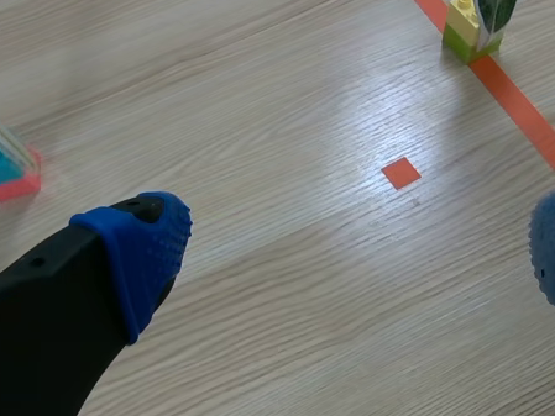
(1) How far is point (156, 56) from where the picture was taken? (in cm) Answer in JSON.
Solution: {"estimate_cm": 41}
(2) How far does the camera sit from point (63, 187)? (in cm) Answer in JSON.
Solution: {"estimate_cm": 37}
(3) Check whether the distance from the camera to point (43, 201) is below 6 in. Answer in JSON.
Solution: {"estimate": false}
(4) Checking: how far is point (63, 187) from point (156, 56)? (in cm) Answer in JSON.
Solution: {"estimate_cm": 13}
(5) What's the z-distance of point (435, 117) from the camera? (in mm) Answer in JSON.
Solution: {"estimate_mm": 341}
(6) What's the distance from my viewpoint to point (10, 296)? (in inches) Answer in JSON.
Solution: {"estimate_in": 3}
